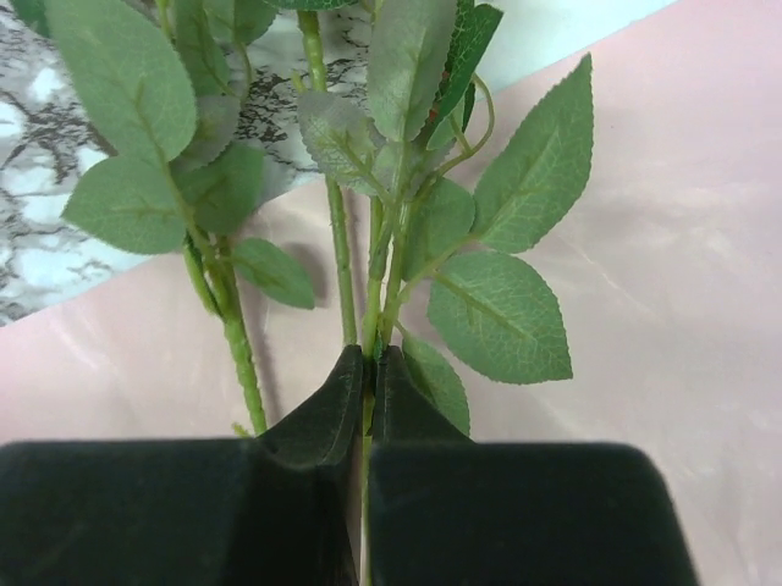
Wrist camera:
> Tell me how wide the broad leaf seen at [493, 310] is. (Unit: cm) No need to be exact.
The estimated width of the broad leaf seen at [493, 310] is 3 centimetres.
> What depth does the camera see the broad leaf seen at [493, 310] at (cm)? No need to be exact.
The broad leaf seen at [493, 310] appears at a camera distance of 13 centimetres.
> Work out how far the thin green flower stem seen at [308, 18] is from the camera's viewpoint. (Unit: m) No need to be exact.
Looking through the camera, the thin green flower stem seen at [308, 18] is about 0.16 metres away.
